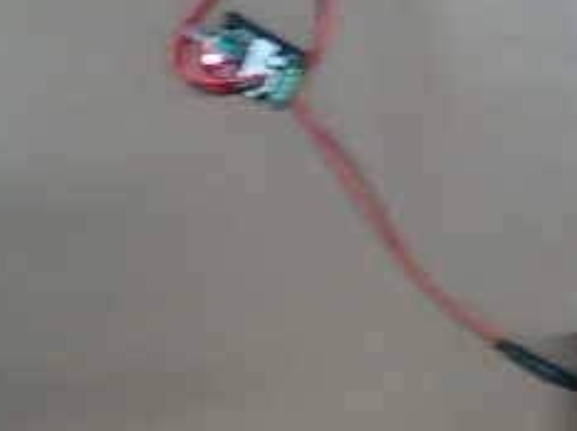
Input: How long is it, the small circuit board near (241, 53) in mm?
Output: 57 mm
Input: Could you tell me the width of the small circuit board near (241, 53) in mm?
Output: 36 mm
